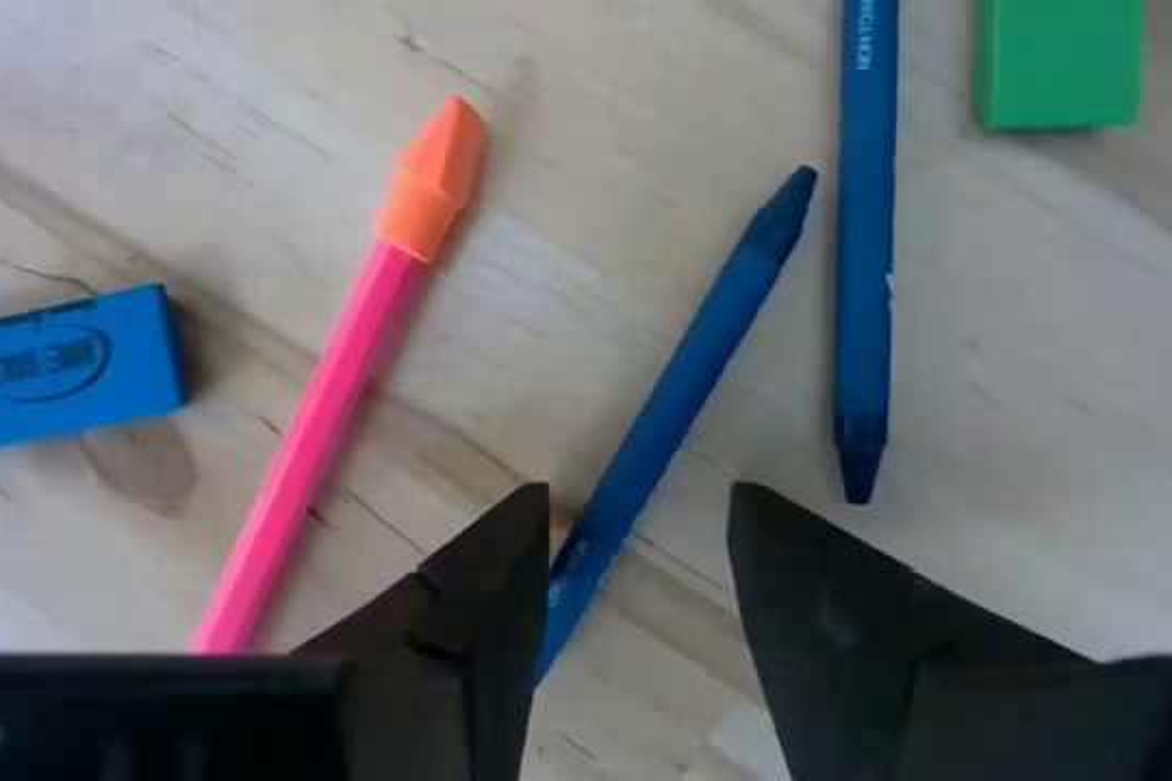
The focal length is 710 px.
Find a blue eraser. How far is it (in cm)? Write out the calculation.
Pixel: (51, 367)
Edges: (41, 311), (68, 431)
Size in the image = sqrt((68 - 41)^2 + (431 - 311)^2) = 123 px
Physical size ≈ 1.8 cm
Depth = focal length * physical size / size in the image = 710 * 1.8 / 123 = 10.4 cm
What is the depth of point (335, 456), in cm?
10.4
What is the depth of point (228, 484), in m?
0.106
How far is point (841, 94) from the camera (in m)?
0.093
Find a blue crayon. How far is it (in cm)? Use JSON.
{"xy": [676, 413], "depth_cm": 9.5}
